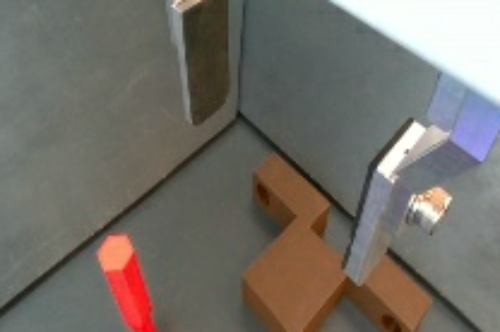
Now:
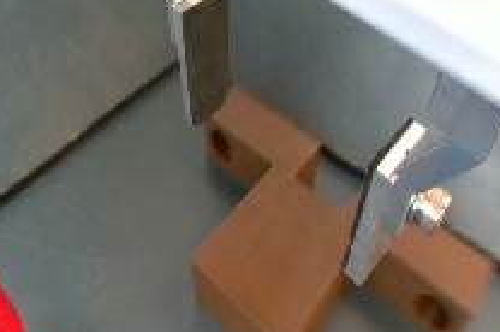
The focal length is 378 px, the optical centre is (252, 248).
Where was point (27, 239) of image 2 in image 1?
[135, 246]
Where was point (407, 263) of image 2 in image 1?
[376, 294]
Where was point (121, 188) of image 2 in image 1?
[195, 217]
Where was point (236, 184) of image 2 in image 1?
[272, 225]
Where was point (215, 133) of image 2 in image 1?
[259, 186]
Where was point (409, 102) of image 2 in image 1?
hidden
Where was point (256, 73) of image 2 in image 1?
[291, 139]
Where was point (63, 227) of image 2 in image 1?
[158, 240]
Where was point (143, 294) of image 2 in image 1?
[209, 291]
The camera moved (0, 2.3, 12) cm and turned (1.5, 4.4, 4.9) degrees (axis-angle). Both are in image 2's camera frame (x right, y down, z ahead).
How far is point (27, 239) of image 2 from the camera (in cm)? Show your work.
Same point in image 1: (135, 246)
Lens distortion: small
Without the rotation = (135, 246) rotated by (-1.5, -4.4, -4.9) degrees = (103, 268)
Disparity in x = 103 − 27 = 76 px
Pixels from centre = 103 − 252 = -149 px
Depth = (focal length × move right − pixels from centre × move ahead) / disparity = (378 × 0 − (-149) × 12) / 76 = (0 − (-1788)) / 76 = 1788 / 76 = 23.5 cm
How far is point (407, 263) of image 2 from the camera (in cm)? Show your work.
Same point in image 1: (376, 294)
Lens distortion: small, but non-square pixels can throw off triangulation
Depth ≈ 19.1 cm
